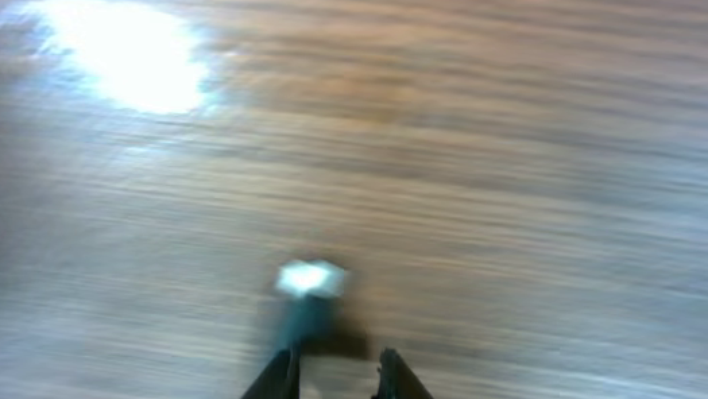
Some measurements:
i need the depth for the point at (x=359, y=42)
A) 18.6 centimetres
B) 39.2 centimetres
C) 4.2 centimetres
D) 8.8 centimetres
D) 8.8 centimetres
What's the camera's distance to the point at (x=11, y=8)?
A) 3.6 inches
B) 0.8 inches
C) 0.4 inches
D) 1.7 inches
A) 3.6 inches
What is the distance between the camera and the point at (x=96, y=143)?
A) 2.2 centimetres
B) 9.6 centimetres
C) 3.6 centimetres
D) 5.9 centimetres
B) 9.6 centimetres
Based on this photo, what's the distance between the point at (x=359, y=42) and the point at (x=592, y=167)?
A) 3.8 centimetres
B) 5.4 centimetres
B) 5.4 centimetres
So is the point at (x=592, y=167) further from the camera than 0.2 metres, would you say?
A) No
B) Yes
A) No
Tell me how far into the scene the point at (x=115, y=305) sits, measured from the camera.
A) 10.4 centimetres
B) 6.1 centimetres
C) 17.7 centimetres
A) 10.4 centimetres
